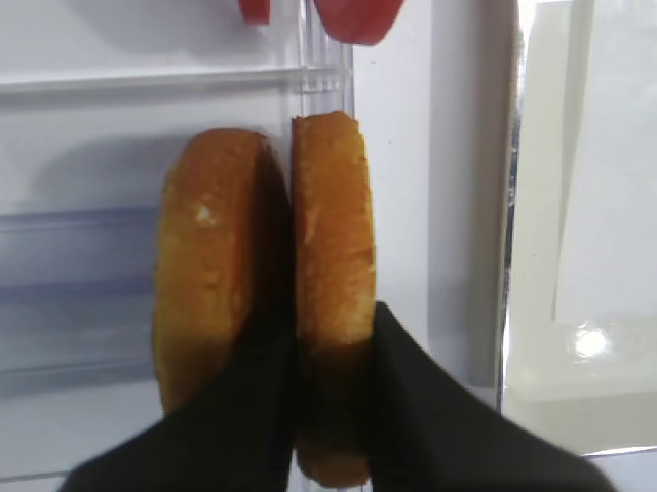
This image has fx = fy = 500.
**What is the depth value of pixel (29, 318)?**
Estimated at 20.1 centimetres.

**What is the true 3D distance from pixel (29, 318) to pixel (214, 396)?**
It comes to 16.1 centimetres.

**how much farther is pixel (479, 395) compared to pixel (442, 163)**
Just about 3.3 centimetres.

**Estimate the camera's range to pixel (214, 396).**
The camera is 7.6 centimetres from pixel (214, 396).

**Camera-to-pixel (541, 386) range?**
22.5 centimetres.

**camera to pixel (452, 310) distance pls**
21.4 centimetres.

